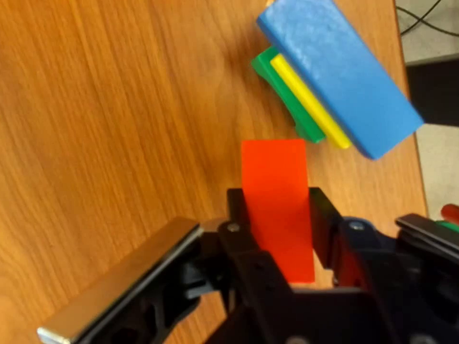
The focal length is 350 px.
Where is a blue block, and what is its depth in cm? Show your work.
Pixel: (305, 26)
Endpoints: (312, 91), (368, 48)
Size in the image = sqrt((368 - 312)^2 + (91 - 48)^2) = 71 px
True size: about 3.1 cm
Distance = focal length * true size / size in the image = 350 * 3.1 / 71 = 15.3 cm
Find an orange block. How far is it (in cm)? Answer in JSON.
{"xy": [275, 183], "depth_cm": 16.4}
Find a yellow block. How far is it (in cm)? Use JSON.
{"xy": [297, 86], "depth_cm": 18.1}
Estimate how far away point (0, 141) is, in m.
0.225
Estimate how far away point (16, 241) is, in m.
0.238
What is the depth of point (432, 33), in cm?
86.4
